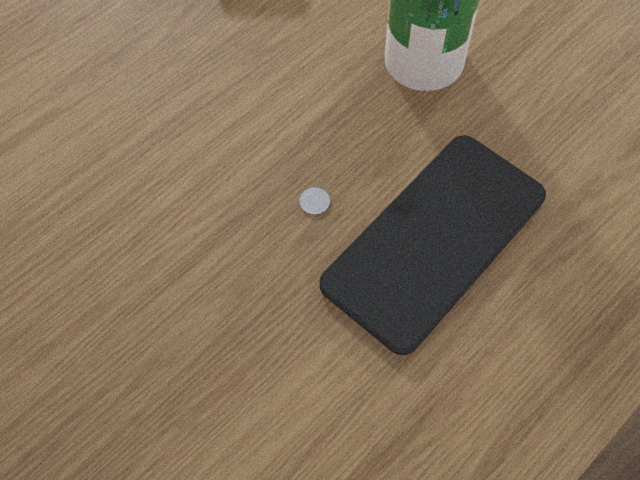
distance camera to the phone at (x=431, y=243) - 19.3 inches
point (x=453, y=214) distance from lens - 19.6 inches
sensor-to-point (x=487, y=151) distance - 20.5 inches
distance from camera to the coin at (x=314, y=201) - 20.2 inches
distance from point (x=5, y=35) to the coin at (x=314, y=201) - 11.2 inches
